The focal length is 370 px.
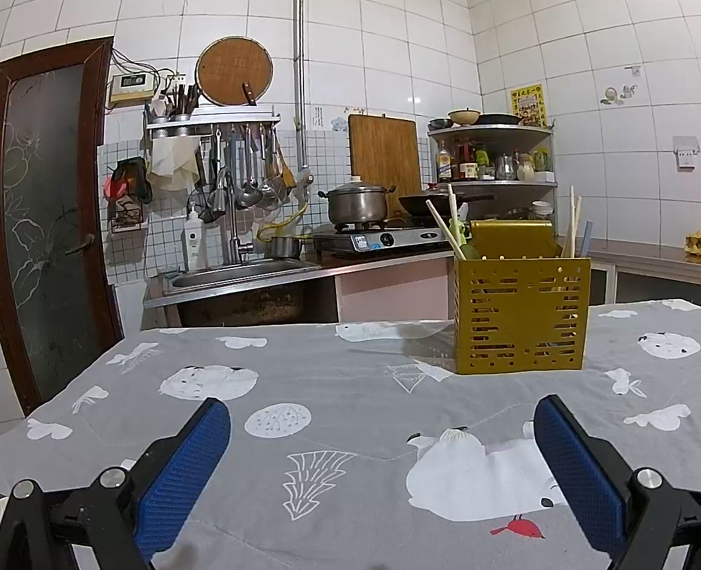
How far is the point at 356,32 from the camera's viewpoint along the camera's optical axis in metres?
1.72

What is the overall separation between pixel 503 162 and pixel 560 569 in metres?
2.09

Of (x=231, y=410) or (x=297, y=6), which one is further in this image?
(x=297, y=6)

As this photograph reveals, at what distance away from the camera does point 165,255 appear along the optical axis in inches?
57.41

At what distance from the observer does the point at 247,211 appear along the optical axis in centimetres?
155.4

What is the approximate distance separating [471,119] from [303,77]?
0.94 m

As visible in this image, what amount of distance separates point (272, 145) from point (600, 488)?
5.597ft

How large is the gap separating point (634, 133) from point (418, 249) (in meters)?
1.35

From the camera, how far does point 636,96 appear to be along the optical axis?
1.30m

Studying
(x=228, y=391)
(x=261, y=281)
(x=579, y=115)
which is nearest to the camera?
(x=228, y=391)

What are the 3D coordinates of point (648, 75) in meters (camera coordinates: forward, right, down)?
(1.201, 1.491, -1.108)

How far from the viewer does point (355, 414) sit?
32.7cm

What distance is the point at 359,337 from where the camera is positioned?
1.681 ft

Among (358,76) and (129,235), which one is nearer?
(129,235)

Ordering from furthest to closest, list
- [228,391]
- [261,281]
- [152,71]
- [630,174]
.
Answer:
[630,174]
[152,71]
[261,281]
[228,391]

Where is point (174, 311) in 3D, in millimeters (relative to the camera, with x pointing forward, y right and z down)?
(1061, -550, 77)

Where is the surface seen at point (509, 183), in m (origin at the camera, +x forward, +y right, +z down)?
(1.832, 0.853, -0.562)

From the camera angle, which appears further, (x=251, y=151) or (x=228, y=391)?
(x=251, y=151)

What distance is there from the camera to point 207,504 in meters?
0.21

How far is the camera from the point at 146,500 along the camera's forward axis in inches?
2.39

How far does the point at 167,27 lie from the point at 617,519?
196.7 centimetres

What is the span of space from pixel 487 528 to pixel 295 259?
1.36 meters

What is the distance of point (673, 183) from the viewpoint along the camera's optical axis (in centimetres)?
124.8
